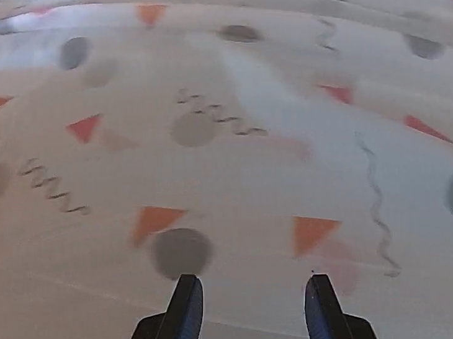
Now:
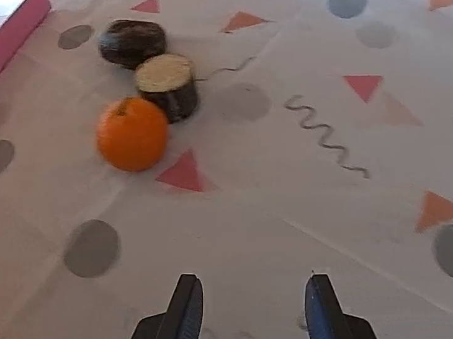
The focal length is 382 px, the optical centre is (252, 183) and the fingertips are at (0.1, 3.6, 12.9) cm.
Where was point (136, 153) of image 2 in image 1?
out of view
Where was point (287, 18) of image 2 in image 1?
[27, 89]
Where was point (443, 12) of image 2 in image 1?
[159, 26]
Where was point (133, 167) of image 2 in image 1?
out of view
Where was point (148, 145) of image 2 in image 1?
out of view
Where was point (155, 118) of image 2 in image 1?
out of view
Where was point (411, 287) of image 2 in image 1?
[136, 301]
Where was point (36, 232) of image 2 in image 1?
out of view
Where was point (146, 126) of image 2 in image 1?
out of view
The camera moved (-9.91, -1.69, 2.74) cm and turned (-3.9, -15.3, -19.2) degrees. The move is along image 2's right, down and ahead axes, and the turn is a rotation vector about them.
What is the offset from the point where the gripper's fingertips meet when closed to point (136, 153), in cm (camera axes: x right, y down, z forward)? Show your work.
Same point in image 1: out of view, so can't triangulate
Depth ≈ 18.3 cm
Right of the camera ≈ -5.7 cm
Down from the camera ≈ -1.5 cm
From the fingertips = (right, down, depth) - fingertips = (-5.7, -1.5, 18.3) - (0.1, 3.6, 12.9) = (-5.8, -5.1, 5.4) cm
Would closing now pinch that exact spot? no
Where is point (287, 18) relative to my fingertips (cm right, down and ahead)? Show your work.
Same point in image 1: (27, 89)
Lens distortion: too large to triangulate
Depth ≈ 26.9 cm
Right of the camera ≈ 2.7 cm
Down from the camera ≈ -12.4 cm
From the fingertips = (right, down, depth) - fingertips = (2.7, -12.4, 26.9) - (0.1, 3.6, 12.9) = (2.6, -16.0, 14.0) cm
Would closing now pinch that exact spot? no
